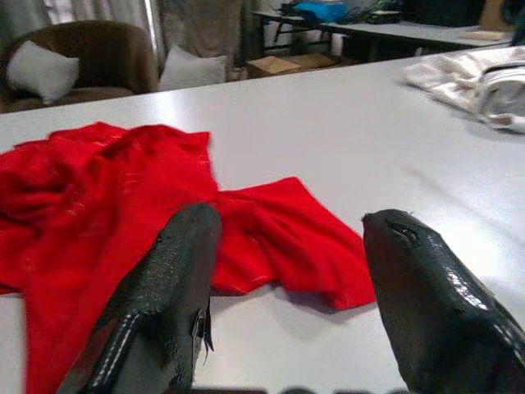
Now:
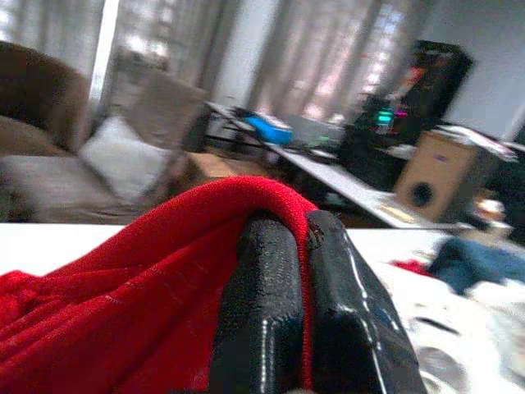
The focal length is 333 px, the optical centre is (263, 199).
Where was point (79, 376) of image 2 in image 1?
out of view
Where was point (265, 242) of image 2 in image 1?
on the gripper
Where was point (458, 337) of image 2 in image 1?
out of view
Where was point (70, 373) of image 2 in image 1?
out of view
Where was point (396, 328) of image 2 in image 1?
on the gripper
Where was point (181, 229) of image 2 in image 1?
on the gripper
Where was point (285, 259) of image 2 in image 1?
on the gripper
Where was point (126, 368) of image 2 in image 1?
out of view
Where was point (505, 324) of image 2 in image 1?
out of view
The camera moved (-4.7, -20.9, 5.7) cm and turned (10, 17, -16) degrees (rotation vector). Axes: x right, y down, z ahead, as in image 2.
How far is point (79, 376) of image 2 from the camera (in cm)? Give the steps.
Same point in image 1: out of view, so can't triangulate
Depth by eye ≈ 12.1 cm
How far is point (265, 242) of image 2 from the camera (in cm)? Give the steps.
Same point in image 1: it moves with the camera, so can't triangulate
Depth by eye ≈ 7.0 cm
